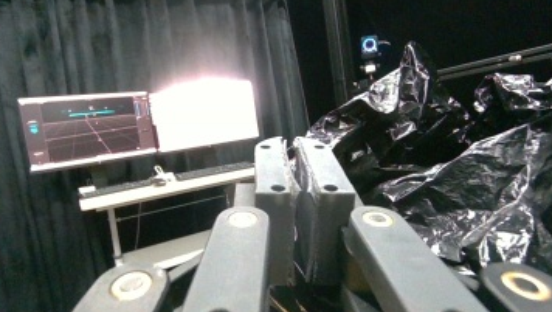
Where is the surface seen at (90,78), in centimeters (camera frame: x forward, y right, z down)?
(181.3, -104.0, -43.5)

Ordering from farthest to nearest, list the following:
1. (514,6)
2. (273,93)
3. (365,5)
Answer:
(273,93) > (365,5) > (514,6)

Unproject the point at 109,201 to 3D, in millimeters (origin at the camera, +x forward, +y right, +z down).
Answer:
(1416, -721, 194)

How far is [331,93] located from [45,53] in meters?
1.515

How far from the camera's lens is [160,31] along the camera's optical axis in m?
2.018

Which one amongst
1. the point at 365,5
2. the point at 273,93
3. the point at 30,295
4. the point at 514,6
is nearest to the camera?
the point at 514,6

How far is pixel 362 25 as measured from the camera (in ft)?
4.930

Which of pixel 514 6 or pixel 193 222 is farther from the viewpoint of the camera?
pixel 193 222

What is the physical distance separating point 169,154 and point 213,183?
0.553 metres

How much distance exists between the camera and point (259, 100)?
2357 millimetres

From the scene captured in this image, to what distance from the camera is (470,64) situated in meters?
1.116

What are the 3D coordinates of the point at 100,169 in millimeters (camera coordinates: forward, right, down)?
(1727, -933, 74)

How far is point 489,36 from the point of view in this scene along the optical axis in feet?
3.575

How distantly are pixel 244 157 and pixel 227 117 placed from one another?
1.311 feet

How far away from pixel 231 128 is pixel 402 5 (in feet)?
3.465

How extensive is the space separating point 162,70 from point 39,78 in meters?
0.652

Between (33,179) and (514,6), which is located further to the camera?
(33,179)

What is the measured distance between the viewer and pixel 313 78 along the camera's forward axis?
1.524m

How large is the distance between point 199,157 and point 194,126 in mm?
270

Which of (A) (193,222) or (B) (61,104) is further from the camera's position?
(A) (193,222)

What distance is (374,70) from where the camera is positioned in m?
1.485

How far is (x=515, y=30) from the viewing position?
3.375 ft

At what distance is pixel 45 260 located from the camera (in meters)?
1.709
